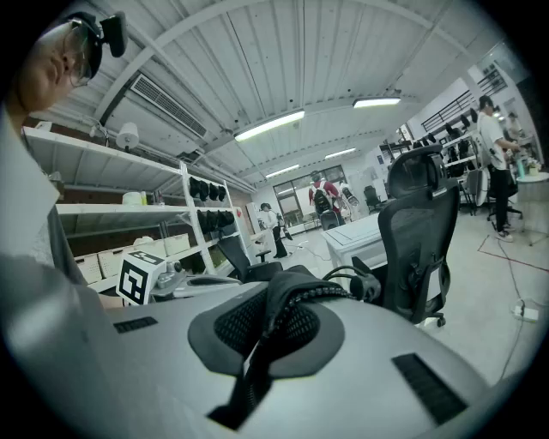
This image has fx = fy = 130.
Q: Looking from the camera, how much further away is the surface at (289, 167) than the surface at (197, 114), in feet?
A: 9.7 ft
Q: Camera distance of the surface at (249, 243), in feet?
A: 8.8 ft
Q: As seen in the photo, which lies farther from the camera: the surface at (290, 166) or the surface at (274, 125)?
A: the surface at (290, 166)
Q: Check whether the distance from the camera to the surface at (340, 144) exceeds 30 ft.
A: no
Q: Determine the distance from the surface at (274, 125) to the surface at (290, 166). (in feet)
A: 8.8 ft
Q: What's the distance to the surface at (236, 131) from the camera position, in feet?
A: 7.4 ft
